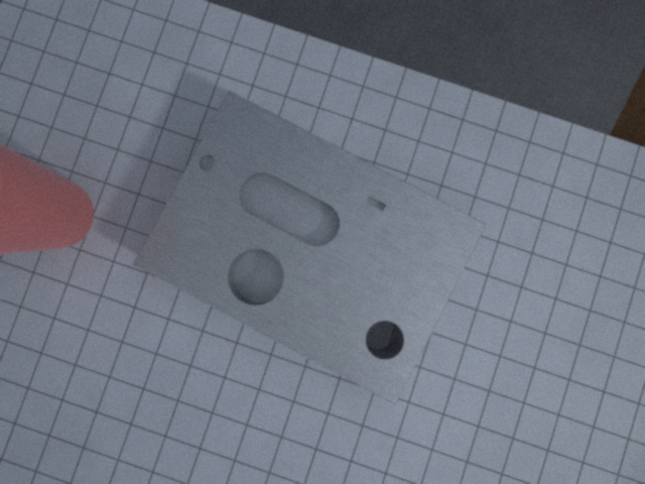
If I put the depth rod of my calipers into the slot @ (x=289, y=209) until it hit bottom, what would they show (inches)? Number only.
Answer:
0.4
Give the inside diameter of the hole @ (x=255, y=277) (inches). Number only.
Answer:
1.4
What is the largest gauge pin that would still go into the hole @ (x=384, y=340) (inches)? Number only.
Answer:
0.9
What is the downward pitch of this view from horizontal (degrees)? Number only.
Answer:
87
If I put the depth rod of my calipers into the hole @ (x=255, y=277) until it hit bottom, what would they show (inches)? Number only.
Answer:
0.7
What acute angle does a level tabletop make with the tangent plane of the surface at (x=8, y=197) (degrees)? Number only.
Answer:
84
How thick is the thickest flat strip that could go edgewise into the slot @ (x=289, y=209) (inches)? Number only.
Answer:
1.1
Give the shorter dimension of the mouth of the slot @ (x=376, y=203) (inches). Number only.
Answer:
0.2
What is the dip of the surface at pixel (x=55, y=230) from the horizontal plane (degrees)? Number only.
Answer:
84
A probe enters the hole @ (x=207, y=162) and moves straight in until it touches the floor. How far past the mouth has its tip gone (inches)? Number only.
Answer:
0.2
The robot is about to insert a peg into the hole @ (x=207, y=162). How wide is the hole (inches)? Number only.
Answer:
0.4
